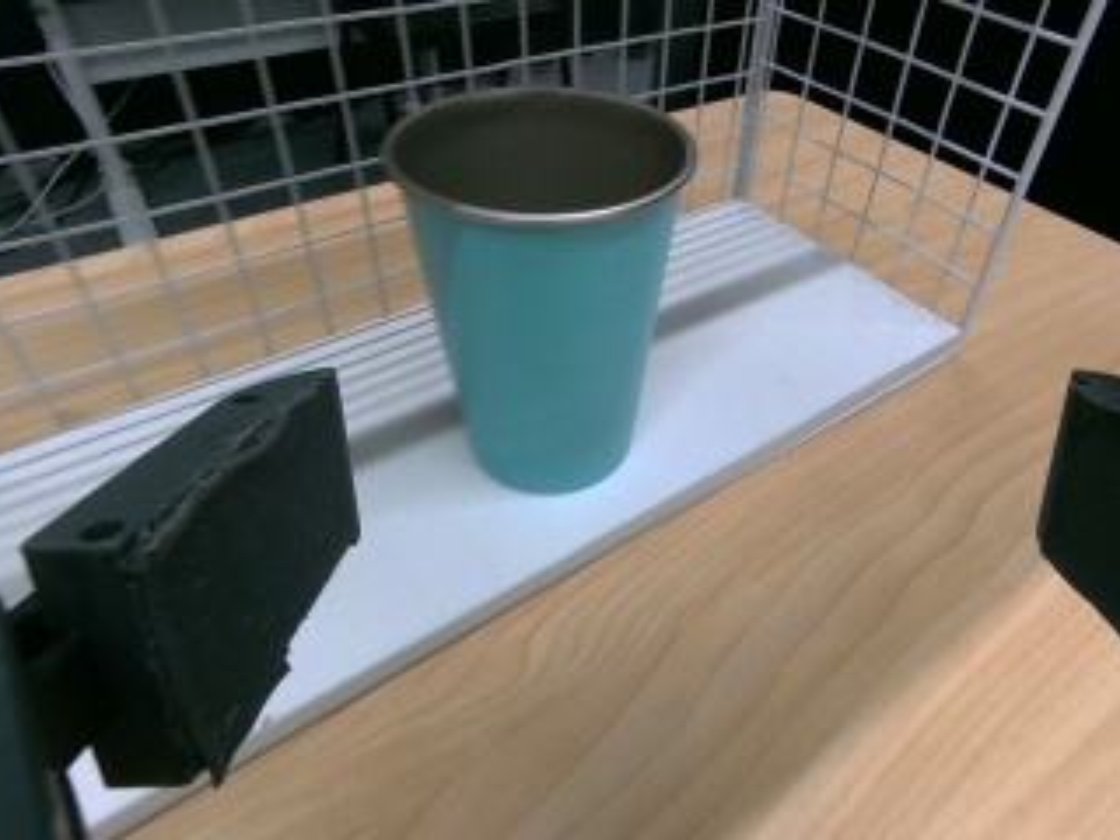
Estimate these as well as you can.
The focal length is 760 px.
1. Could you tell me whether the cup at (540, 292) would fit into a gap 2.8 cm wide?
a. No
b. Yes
a. No
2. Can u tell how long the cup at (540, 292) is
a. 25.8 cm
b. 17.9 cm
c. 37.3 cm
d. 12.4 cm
d. 12.4 cm
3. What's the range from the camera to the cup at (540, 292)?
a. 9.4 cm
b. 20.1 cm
b. 20.1 cm
